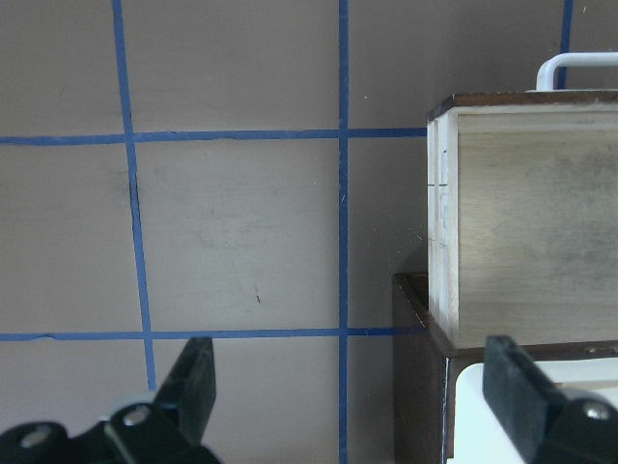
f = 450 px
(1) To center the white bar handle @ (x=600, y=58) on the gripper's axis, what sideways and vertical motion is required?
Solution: right by 20.8 cm, then up by 13.1 cm
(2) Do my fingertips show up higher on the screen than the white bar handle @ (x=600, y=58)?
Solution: no
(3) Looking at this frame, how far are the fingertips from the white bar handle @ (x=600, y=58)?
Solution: 33.9 cm
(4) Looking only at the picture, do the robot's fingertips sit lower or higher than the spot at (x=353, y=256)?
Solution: lower
